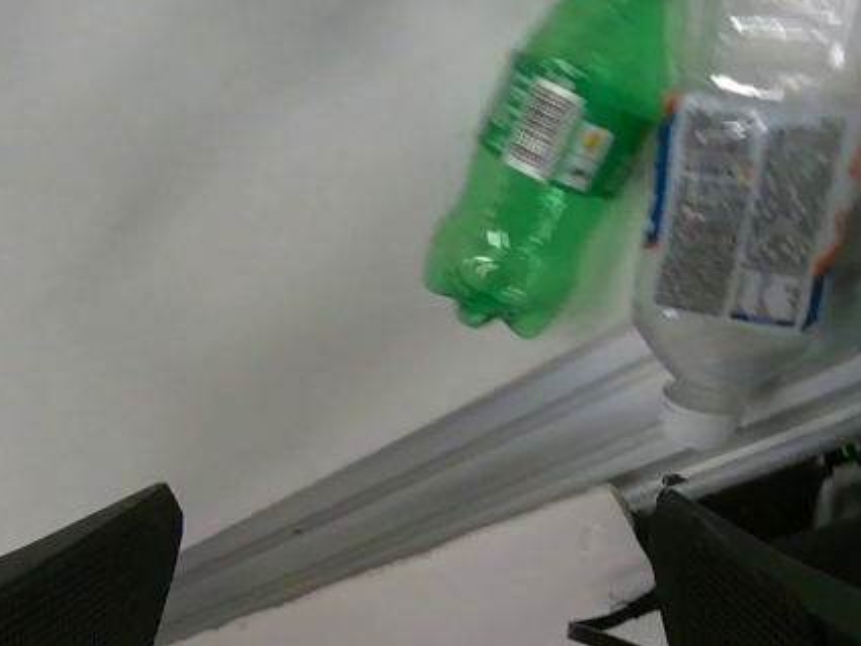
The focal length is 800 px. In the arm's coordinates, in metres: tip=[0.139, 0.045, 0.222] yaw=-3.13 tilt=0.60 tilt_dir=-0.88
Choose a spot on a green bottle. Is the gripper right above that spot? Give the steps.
Green bottle: at (574, 112)
Spot straight below the gripper: (638, 256)
Offset right in the picture: about -0.016 m
Offset up in the picture: about 0.059 m
Picture right, in the arm's axes = (cos(yaw), sin(yaw)) = (cos(-3.13), sin(-3.13)) = (-1.000, -0.012)
Picture up, in the arm's axes = (-sin(yaw), cos(yaw)) = (0.012, -1.000)
Move = offset right * picture right + offset up * picture up = -0.016 * (-1.000, -0.012) + 0.059 * (0.012, -1.000) = (0.017, -0.059) m
Goal = tip + move = (0.139, 0.045) + (0.017, -0.059) = (0.156, -0.014) m
Length of the move = sqrt(0.017^2 + (-0.059)^2) = 0.061 m
Lined up (within 0.02 m)? 0.061 >= 0.02, so no
